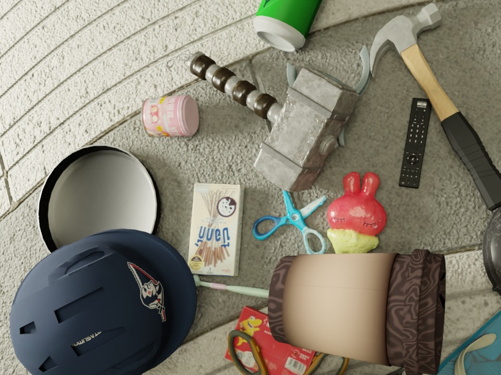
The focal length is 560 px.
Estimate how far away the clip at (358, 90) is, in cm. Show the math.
Endpoints: (365, 45), (341, 146)
Actual span ≈ 16.6 cm
Span in pixels = √((365 − 341)² + (146 − 45)²) = 104 px
Depth = focal length × actual span ÷ span in pixels = 560 × 16.6 ÷ 104 = 89.4 cm
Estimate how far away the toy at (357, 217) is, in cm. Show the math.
Endpoints: (356, 172), (356, 253)
Actual span ≈ 12.5 cm
Span in pixels = 253 − 172 = 81 px
Depth = focal length × actual span ÷ span in pixels = 560 × 12.5 ÷ 81 = 86.4 cm
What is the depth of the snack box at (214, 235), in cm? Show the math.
Endpoints: (218, 183), (212, 275)
Actual span ≈ 15.1 cm
Span in pixels = √((218 − 212)² + (275 − 183)²) = 92 px
Depth = focal length × actual span ÷ span in pixels = 560 × 15.1 ÷ 92 = 91.9 cm
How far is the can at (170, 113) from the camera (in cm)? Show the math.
Endpoints: (141, 115), (199, 115)
Actual span ≈ 9.6 cm
Span in pixels = 199 − 141 = 58 px
Depth = focal length × actual span ÷ span in pixels = 560 × 9.6 ÷ 58 = 92.7 cm
